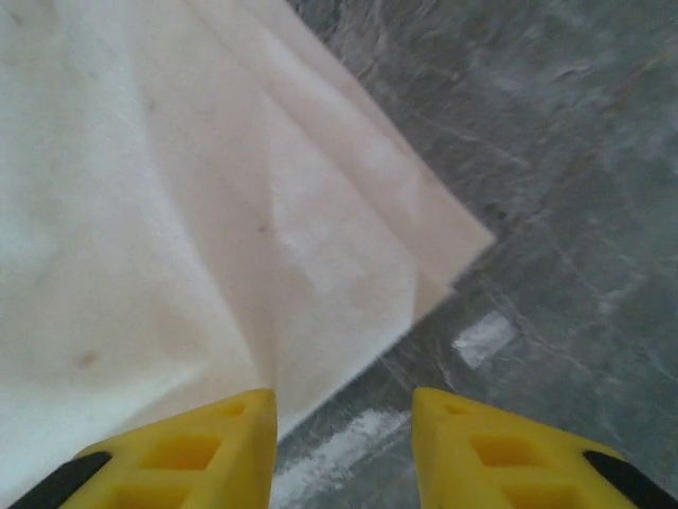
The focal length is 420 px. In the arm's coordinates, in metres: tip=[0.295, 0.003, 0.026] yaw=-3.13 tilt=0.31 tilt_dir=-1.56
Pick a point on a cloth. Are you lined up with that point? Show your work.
Cloth: pixel (225, 228)
Spot straight below the gripper: (344, 381)
Gap right in the image: about -0.030 m
Gap up in the image: about 0.039 m
Image right, in the arm's axes = (cos(yaw), sin(yaw)) = (cos(-3.13), sin(-3.13)) = (-1.000, -0.012)
Image up, in the arm's axes = (-sin(yaw), cos(yaw)) = (0.012, -1.000)
Move = gap right * image right + gap up * image up = -0.030 * (-1.000, -0.012) + 0.039 * (0.012, -1.000) = (0.030, -0.039) m
New position = tip + move = (0.295, 0.003) + (0.030, -0.039) = (0.325, -0.036) m
Length of the move = sqrt(0.030^2 + (-0.039)^2) = 0.049 m
Lined up (within 0.02 m)? 0.049 >= 0.02, so no
